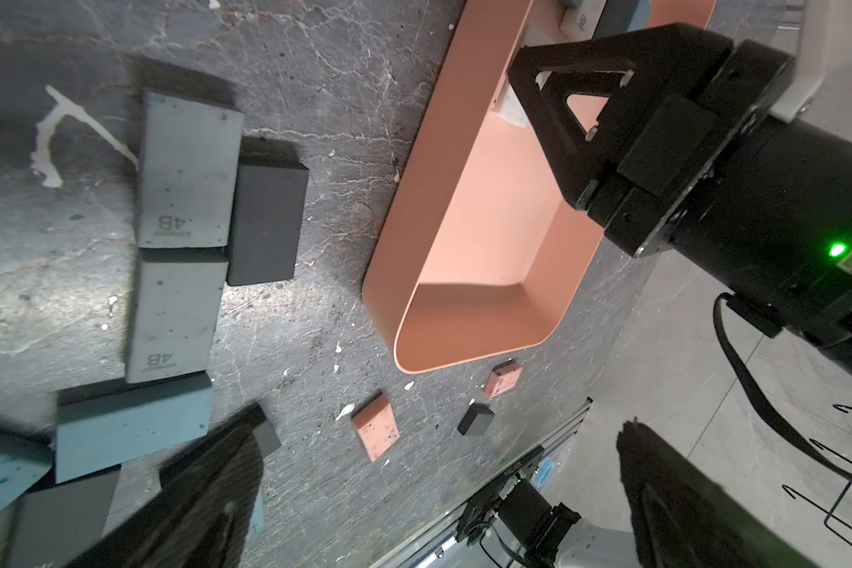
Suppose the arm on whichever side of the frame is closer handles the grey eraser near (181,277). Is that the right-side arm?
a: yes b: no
b
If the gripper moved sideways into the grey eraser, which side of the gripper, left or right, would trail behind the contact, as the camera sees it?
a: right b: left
a
